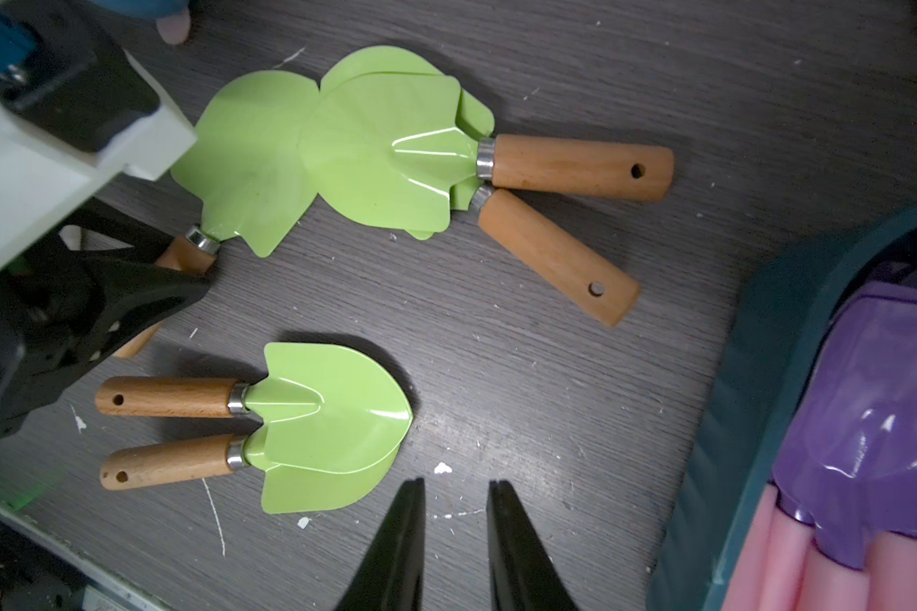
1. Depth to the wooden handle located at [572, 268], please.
Maybe 0.158m.
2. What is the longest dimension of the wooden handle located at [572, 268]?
Approximately 0.078m.
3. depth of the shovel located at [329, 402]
Its depth is about 0.220m.
